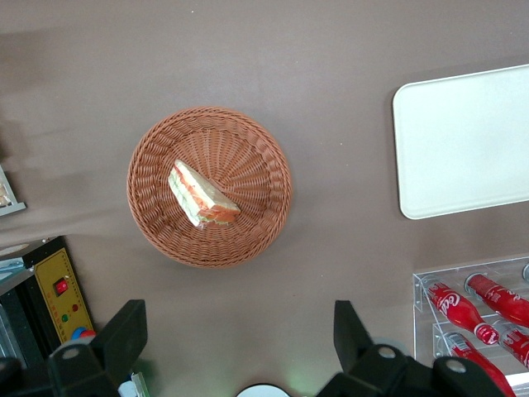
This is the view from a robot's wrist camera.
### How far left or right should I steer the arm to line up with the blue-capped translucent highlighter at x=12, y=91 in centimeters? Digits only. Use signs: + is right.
Not in view

